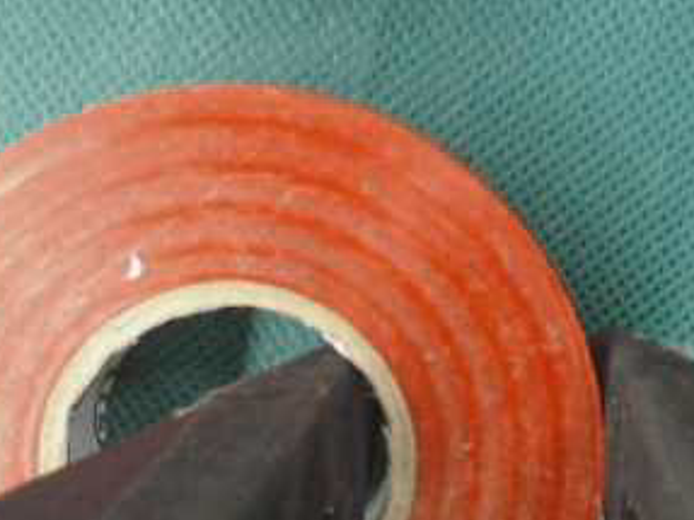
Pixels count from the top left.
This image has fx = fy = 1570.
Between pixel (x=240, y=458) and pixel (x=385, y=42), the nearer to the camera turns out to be pixel (x=240, y=458).
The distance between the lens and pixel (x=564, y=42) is 161 millimetres.
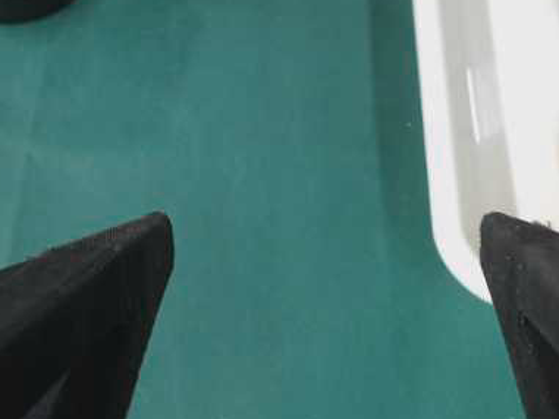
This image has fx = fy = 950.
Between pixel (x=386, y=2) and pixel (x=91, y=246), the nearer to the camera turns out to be pixel (x=91, y=246).
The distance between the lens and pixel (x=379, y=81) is 392 millimetres.
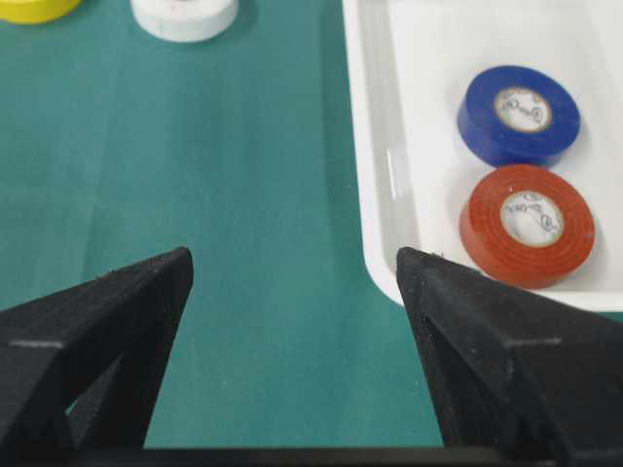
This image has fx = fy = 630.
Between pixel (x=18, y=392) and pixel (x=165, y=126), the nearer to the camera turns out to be pixel (x=18, y=392).
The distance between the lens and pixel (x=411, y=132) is 407 millimetres.
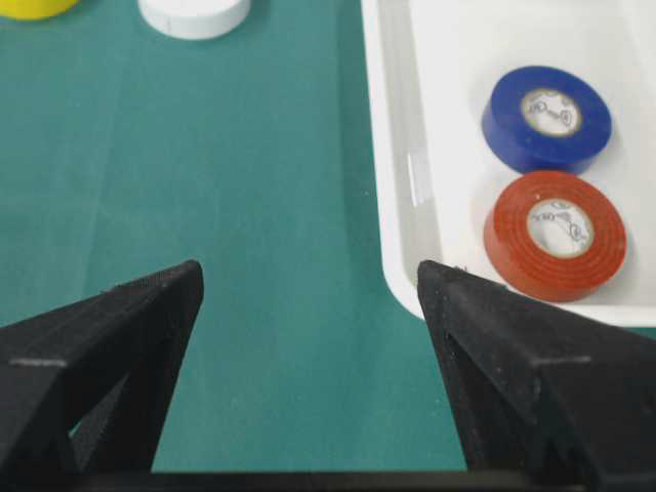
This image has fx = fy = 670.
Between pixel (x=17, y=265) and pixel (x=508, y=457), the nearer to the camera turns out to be pixel (x=508, y=457).
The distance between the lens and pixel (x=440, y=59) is 437 millimetres.
